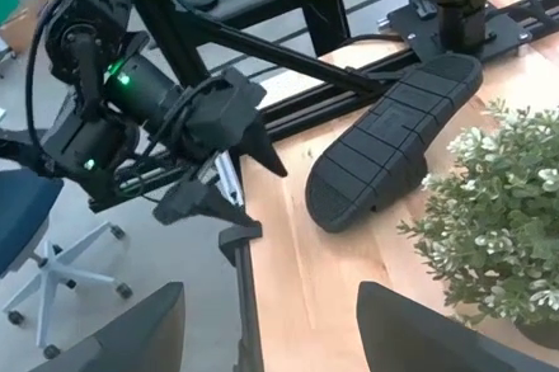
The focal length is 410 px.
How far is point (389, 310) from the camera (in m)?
0.088
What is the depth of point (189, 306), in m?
1.640
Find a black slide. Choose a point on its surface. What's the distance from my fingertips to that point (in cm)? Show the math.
Where the fingertips would meet: at (276, 295), depth ≈ 10.9 cm
Black slide: at (370, 169), depth ≈ 44.3 cm
Ahead = object depth - fingertip depth = 44.3 - 10.9 = 33.4 cm
Right of the fingertips ≈ 13.4 cm
Down from the fingertips ≈ -7.9 cm
Straight-line distance = √(ahead² + right² + down²) = √(33.4² + 13.4² + (-7.9)²) = 36.8 cm
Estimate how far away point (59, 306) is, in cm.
196.6
